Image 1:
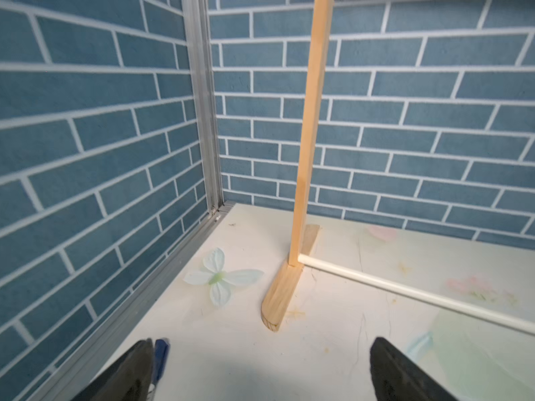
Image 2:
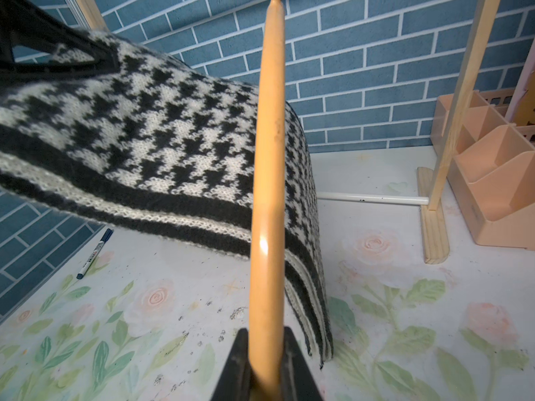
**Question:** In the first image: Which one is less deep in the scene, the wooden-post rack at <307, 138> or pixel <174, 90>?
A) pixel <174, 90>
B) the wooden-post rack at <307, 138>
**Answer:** B

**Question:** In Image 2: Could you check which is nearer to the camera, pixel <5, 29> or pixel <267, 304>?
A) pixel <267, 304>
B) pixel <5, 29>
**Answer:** A

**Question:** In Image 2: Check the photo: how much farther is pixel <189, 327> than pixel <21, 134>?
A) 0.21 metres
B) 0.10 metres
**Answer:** A

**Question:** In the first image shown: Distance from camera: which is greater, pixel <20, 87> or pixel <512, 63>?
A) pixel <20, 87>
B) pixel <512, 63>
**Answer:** B

